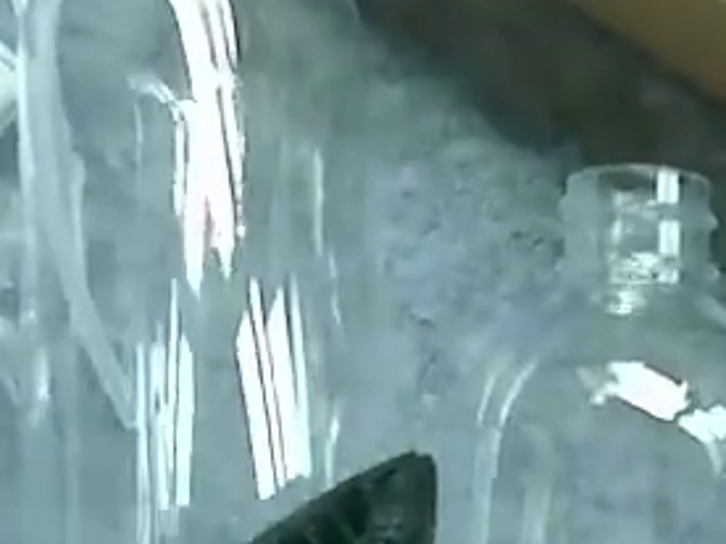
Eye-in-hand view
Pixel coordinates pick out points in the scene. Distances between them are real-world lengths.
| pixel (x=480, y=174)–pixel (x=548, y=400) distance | 33 mm. |
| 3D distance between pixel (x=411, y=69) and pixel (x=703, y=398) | 62 mm. |
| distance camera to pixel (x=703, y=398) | 157 mm. |
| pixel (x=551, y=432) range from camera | 160 mm. |
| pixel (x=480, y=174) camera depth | 167 mm. |
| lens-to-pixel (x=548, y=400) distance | 160 mm. |
